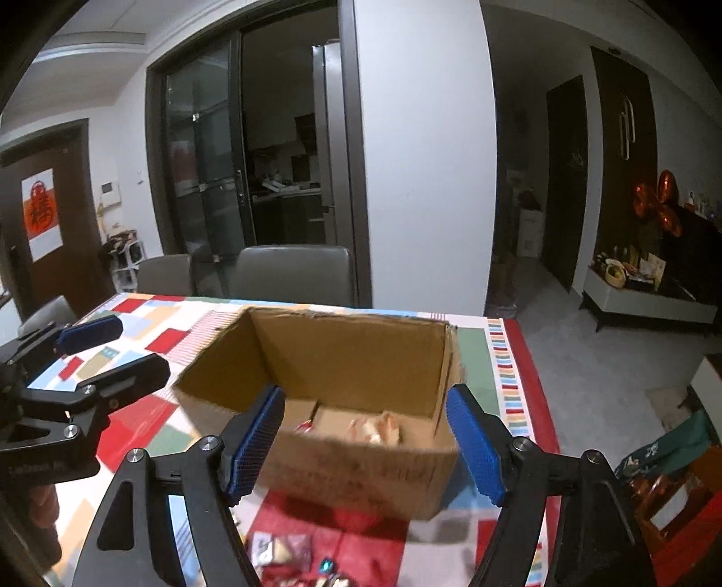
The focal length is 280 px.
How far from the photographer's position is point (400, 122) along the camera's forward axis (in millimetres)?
1002

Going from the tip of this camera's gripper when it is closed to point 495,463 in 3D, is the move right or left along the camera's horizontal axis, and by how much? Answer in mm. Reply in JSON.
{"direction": "right", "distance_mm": 39}

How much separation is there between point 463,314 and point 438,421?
119.4 centimetres

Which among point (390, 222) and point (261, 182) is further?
point (261, 182)

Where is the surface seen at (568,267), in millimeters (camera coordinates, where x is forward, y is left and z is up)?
(2155, -1969, 427)

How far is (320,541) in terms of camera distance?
20.1 cm

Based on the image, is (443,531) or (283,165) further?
(283,165)

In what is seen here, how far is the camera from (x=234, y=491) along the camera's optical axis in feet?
0.202

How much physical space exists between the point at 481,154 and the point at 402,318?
1.096m

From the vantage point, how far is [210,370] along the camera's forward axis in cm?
24.3

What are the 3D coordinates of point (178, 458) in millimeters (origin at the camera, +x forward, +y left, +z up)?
(67, 62, -49)

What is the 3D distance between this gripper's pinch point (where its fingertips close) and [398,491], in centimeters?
10.9

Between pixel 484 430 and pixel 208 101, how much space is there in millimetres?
1985

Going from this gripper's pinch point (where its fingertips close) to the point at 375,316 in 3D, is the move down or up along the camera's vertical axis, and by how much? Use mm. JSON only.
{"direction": "up", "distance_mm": 31}

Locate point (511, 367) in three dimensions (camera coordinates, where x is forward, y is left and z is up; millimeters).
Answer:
(404, -239, -92)

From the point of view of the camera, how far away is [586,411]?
3.360ft

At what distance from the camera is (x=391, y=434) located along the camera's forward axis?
29.4cm

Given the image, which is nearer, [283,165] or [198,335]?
[198,335]

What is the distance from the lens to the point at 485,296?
4.349ft

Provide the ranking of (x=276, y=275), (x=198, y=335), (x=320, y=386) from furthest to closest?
(x=276, y=275)
(x=198, y=335)
(x=320, y=386)

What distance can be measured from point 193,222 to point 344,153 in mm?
1172

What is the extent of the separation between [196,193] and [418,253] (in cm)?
148.9

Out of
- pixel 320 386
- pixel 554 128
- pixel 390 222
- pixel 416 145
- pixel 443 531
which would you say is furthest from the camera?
pixel 554 128

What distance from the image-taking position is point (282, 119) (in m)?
2.892

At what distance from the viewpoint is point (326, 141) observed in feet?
4.382

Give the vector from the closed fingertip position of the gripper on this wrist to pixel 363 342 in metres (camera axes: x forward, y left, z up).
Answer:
(0.162, 0.004, 0.004)

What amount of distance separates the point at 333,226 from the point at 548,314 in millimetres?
1726
